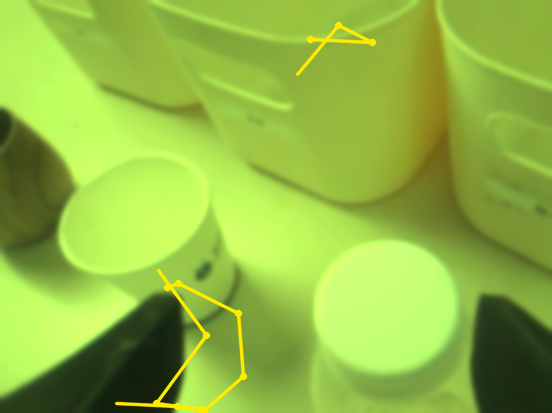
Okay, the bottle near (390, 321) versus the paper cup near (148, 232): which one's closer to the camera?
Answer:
bottle
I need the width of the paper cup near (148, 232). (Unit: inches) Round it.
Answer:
4
